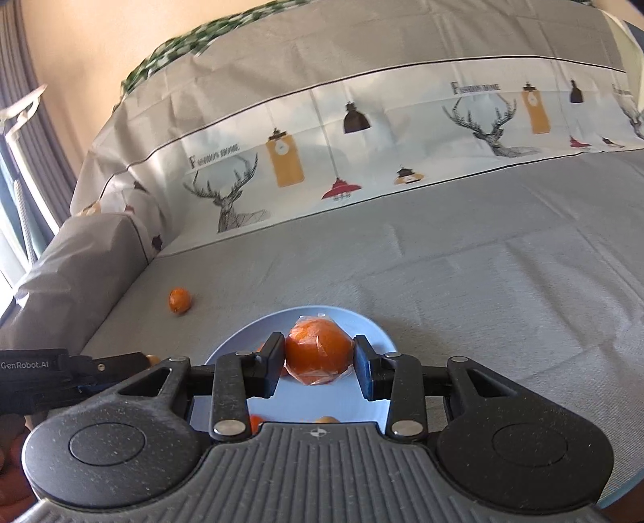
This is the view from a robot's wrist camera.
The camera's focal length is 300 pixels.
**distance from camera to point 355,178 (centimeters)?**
Roughly 59.2 centimeters.

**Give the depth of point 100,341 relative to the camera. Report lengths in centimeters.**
Looks like 38.5 centimeters.

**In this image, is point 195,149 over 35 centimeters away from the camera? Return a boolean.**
True

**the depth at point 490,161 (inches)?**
Its depth is about 19.7 inches.

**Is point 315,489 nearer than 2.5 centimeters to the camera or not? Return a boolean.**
False

